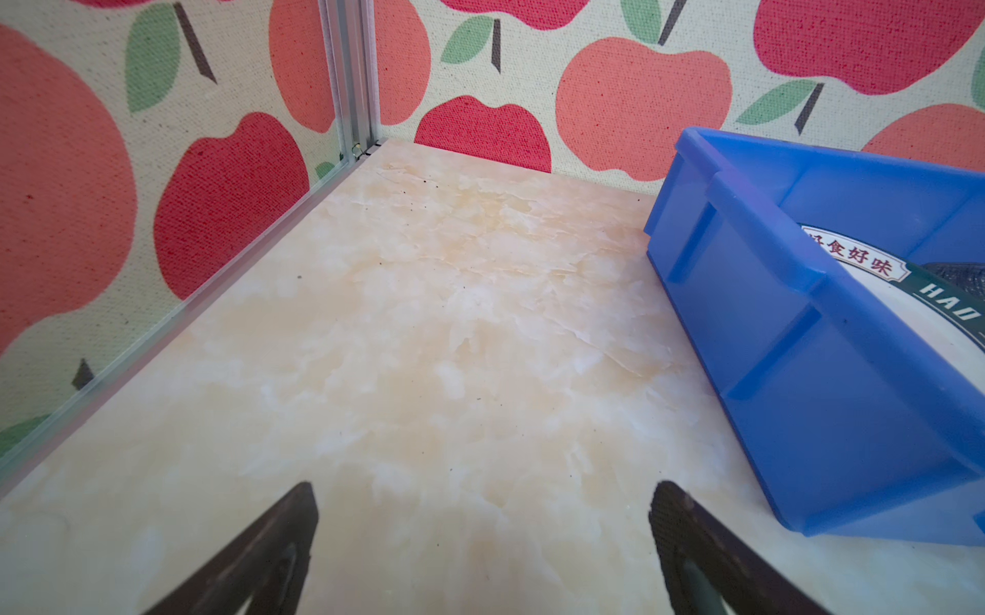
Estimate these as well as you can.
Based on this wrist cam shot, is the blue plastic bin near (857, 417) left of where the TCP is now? No.
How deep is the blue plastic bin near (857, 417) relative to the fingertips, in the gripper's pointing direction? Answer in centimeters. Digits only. 4
